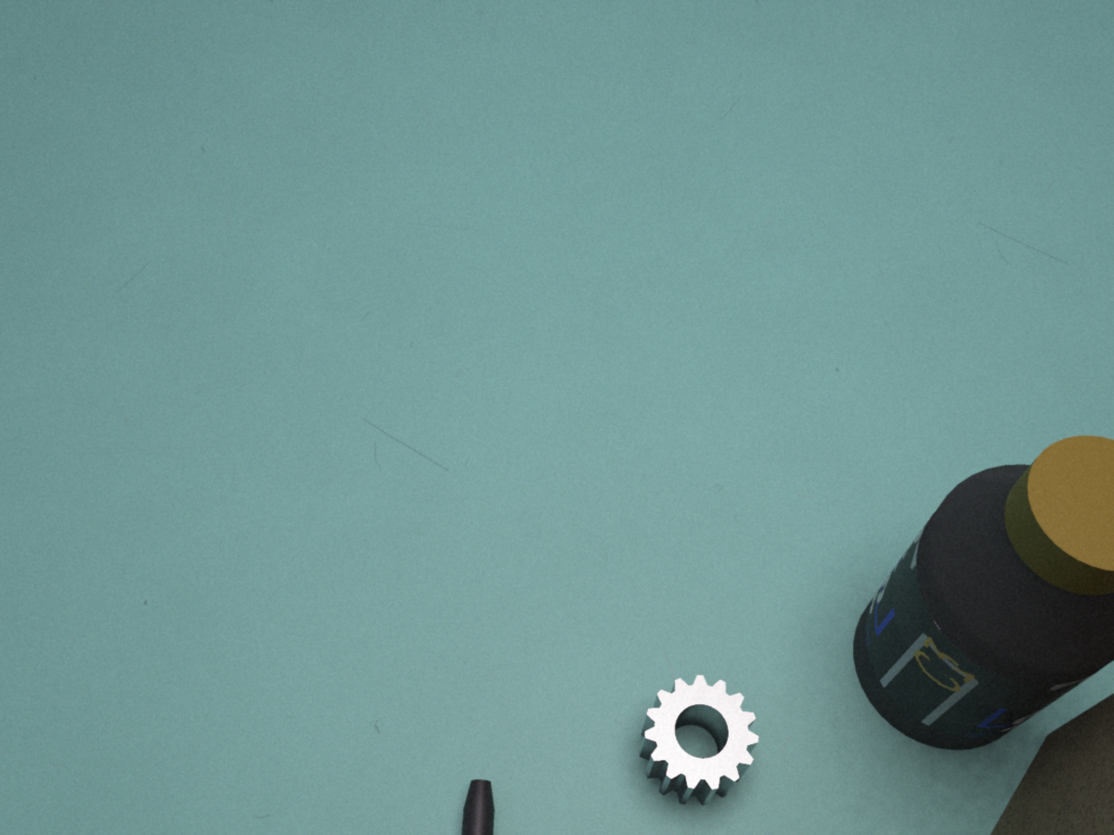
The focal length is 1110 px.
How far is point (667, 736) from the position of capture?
0.926 feet

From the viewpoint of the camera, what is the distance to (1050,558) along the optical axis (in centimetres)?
22.2

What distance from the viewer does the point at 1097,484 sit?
22.4cm

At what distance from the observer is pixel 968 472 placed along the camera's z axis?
0.344 m

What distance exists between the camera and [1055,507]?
0.727 ft

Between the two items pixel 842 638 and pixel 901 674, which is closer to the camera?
pixel 901 674

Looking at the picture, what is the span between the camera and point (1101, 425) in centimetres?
35.3

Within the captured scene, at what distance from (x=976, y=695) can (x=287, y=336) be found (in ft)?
0.768

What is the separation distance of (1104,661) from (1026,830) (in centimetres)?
5.1

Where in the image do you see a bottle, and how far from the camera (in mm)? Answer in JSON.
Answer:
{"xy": [997, 600], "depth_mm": 237}

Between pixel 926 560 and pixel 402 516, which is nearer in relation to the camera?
pixel 926 560

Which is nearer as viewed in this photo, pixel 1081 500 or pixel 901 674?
pixel 1081 500

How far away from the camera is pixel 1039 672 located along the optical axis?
0.241 m

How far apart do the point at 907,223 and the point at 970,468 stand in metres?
0.097

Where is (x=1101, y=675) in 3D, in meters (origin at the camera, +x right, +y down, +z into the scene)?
(0.153, 0.073, 0.313)

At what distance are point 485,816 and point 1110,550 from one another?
16.3 cm

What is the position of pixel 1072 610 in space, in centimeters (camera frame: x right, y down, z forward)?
(10.7, 4.0, 23.0)

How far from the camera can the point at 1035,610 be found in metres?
0.233
